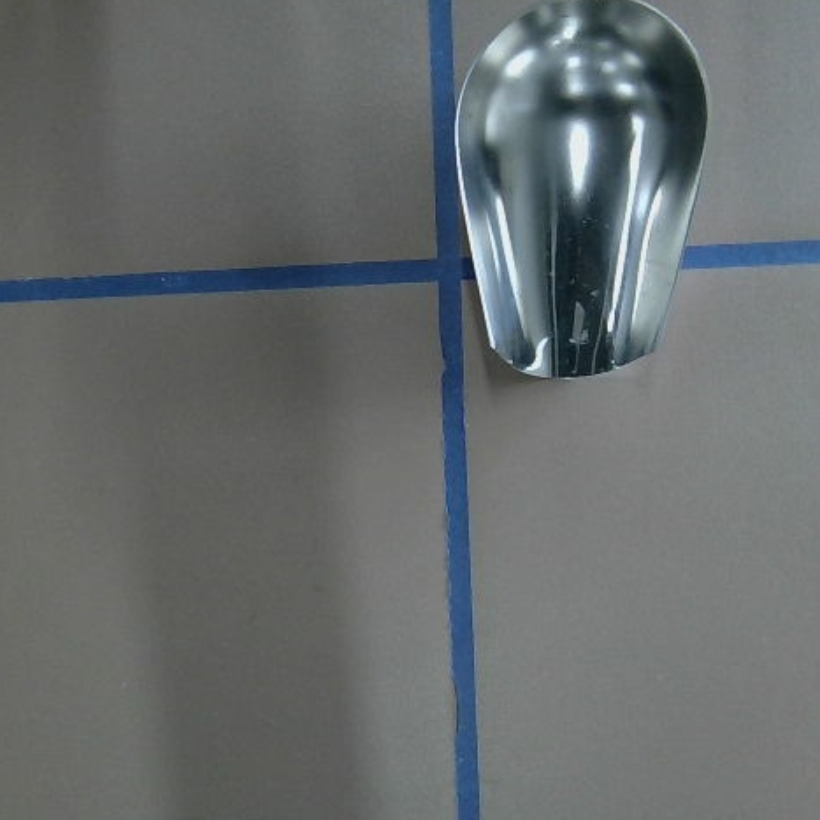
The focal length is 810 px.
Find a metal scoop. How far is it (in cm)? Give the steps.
Position in the image: (582, 181)
Opposite edges: (457, 168), (698, 189)
Size in the image = √((698 - 457)² + (189 - 168)²) = 242 px
Real size ≈ 9.5 cm
Depth = focal length · real size / size in the image = 810 · 9.5 / 242 = 31.8 cm
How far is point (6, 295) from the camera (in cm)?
36.6
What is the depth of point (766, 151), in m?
0.348
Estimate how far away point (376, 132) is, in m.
0.357
